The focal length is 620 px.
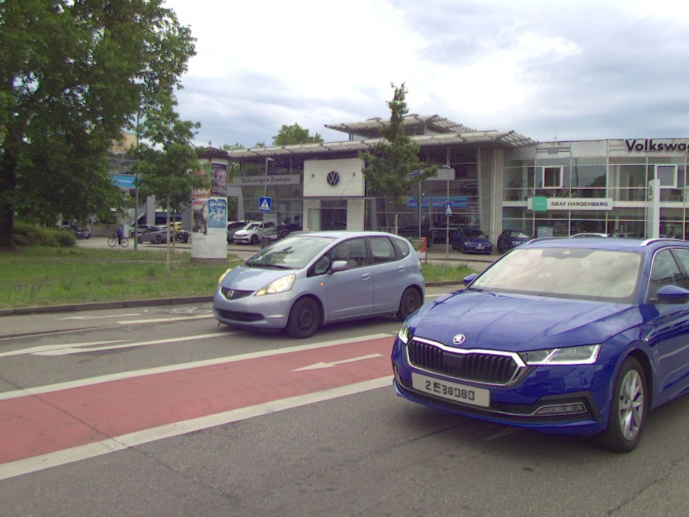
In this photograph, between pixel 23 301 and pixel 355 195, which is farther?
pixel 355 195

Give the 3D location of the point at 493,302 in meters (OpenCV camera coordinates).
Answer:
(1.16, 0.33, 5.05)

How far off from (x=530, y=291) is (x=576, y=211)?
40647mm

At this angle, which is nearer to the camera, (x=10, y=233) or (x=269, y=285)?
(x=269, y=285)

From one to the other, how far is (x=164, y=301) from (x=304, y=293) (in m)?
4.41

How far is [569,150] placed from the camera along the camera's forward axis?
138 feet

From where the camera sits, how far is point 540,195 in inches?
1682

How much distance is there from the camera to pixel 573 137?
41.9 meters

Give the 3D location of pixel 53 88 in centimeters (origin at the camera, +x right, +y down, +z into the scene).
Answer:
(-1264, -707, 2550)

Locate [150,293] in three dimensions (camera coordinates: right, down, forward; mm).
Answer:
(-4095, 703, 12741)

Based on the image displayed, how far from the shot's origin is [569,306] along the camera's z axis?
475 centimetres

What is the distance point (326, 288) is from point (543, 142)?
122 ft

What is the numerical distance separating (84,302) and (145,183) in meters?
5.66

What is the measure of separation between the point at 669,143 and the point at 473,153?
13842mm

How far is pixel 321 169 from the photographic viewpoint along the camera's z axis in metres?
47.6

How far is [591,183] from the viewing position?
157 feet

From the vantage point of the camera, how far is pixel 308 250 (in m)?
10.7

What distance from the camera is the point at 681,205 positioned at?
4128 centimetres

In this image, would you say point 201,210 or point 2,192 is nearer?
point 201,210

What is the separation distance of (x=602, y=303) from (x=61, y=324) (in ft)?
24.7

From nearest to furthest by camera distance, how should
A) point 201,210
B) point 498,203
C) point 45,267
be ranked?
point 45,267
point 201,210
point 498,203

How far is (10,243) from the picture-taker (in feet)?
90.9

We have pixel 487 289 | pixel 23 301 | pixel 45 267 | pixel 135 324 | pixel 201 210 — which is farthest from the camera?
pixel 201 210
